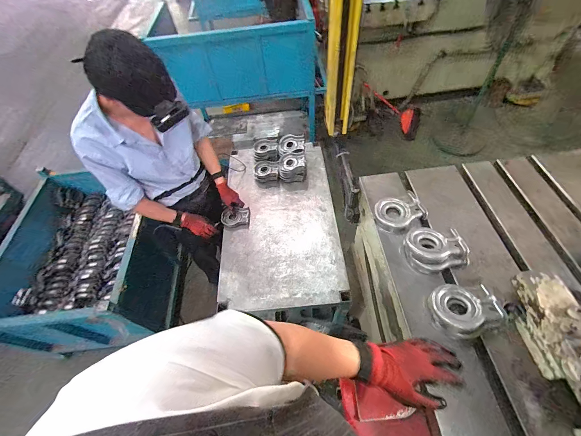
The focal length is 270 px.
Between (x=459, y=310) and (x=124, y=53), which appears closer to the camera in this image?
(x=459, y=310)

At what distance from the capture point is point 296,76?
6.060 feet

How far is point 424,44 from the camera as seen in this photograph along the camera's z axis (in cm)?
231.5

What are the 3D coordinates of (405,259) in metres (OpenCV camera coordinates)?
(0.284, 0.102, 0.660)

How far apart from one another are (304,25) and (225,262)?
1.485m

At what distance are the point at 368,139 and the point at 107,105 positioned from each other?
2.354 metres

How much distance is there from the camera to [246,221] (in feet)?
3.943

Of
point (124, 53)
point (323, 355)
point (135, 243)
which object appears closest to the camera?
point (323, 355)

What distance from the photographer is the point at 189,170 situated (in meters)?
1.097

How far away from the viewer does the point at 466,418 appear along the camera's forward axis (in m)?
0.483

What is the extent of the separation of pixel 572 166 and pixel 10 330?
7.640 feet

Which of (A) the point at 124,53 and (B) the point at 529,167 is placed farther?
(B) the point at 529,167

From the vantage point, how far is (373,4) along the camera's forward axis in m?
1.963

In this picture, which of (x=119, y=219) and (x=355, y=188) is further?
(x=119, y=219)

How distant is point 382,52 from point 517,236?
2284mm

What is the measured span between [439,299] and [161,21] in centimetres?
239.6

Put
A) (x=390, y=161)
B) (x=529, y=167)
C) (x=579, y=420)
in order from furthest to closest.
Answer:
(x=390, y=161)
(x=529, y=167)
(x=579, y=420)

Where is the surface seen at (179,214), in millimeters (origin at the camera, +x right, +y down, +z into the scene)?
(-474, -15, 1139)

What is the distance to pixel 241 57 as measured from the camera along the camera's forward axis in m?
1.720

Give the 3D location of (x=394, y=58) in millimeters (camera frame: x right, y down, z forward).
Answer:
(925, -1421, 2380)

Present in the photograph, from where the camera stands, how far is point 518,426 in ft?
1.556

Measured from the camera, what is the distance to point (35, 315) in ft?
4.091

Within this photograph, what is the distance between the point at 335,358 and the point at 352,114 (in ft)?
8.449
